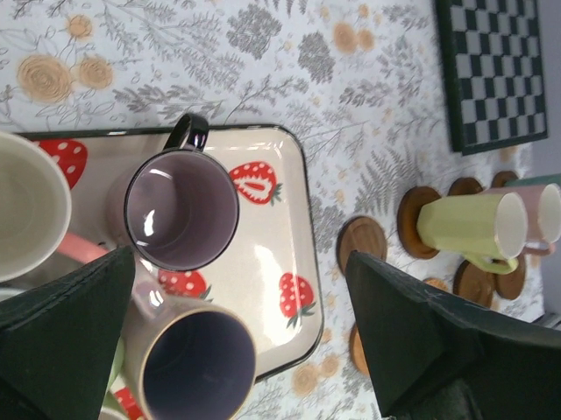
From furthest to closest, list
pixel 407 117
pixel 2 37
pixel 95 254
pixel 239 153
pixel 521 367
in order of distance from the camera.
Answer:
pixel 407 117
pixel 239 153
pixel 2 37
pixel 95 254
pixel 521 367

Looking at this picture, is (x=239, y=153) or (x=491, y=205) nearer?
(x=239, y=153)

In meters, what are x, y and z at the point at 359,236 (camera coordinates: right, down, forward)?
(0.101, 0.035, 0.498)

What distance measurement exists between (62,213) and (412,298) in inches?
7.71

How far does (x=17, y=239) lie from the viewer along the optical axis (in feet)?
0.847

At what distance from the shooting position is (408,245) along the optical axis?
21.76 inches

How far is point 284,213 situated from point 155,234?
5.92 inches

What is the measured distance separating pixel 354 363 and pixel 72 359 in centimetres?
45.9

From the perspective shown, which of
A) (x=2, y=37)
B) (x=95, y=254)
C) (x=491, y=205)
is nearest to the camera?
(x=95, y=254)

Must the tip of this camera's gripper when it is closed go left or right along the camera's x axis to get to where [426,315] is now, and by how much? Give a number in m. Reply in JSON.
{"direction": "right", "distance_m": 0.050}

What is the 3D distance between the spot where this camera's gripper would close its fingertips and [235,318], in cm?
12.4

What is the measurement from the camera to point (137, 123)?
334mm

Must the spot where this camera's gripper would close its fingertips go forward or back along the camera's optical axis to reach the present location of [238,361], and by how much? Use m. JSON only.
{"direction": "forward", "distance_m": 0.127}

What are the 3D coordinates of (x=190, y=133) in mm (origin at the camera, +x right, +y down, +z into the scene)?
(-68, -58, 280)

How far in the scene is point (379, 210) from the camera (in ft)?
1.742

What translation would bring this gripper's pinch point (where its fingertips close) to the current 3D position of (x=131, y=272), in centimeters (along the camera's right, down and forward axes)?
(-4.3, 0.4, -0.6)

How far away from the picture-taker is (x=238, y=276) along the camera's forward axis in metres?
0.393

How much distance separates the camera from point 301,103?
0.451 meters

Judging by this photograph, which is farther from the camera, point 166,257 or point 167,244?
point 167,244

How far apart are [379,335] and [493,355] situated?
5.3 centimetres

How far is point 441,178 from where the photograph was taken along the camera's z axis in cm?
61.7

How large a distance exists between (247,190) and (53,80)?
0.668 ft

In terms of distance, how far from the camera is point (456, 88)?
61.1cm

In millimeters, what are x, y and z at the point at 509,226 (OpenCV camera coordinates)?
(293, 21, 509)

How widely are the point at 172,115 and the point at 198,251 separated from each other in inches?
5.54

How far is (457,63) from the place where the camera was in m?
0.609
